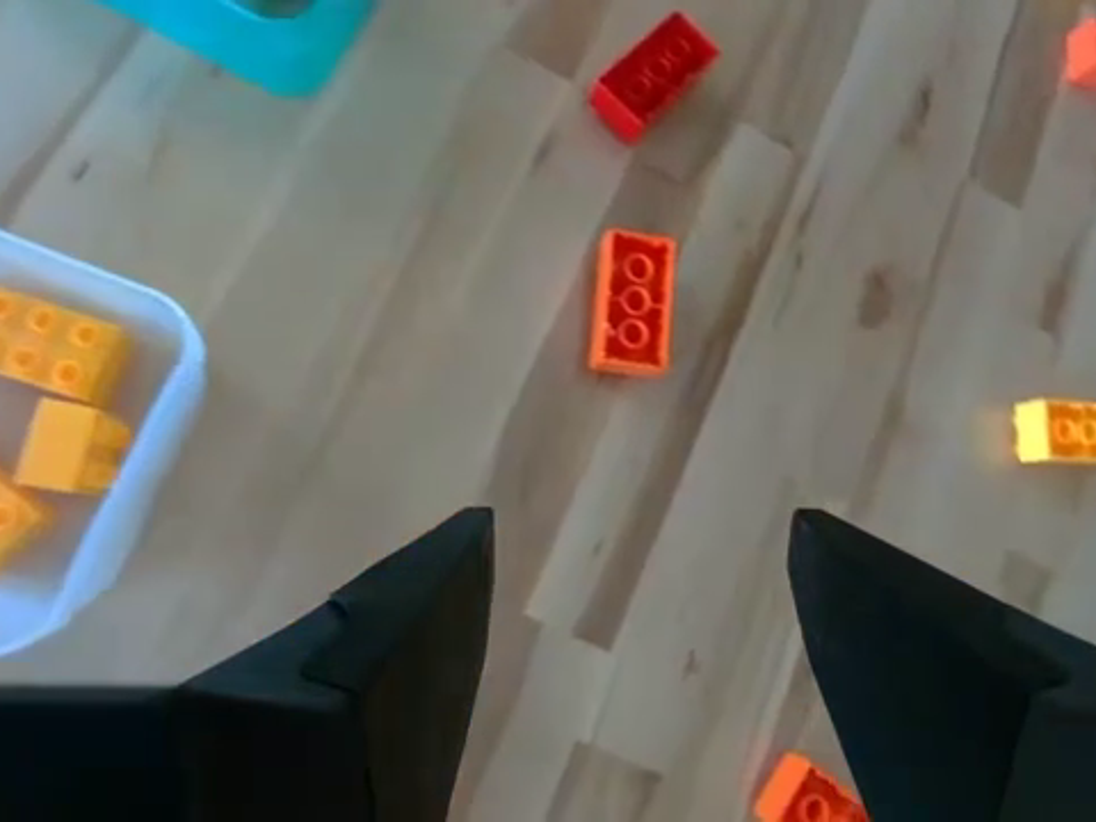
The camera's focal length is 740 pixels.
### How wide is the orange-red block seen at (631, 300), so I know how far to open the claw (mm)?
roughly 38 millimeters

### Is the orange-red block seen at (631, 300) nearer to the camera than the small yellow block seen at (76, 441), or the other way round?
the small yellow block

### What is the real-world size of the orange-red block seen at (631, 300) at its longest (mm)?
roughly 68 millimeters

